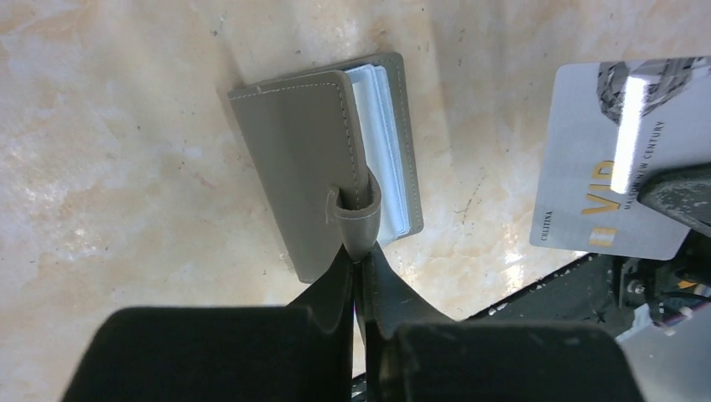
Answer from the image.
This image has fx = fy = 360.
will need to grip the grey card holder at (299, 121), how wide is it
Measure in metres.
0.059
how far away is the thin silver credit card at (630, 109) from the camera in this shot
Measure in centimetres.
11.3
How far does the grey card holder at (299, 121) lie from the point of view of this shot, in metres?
0.125
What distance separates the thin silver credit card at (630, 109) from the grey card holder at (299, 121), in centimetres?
10.7
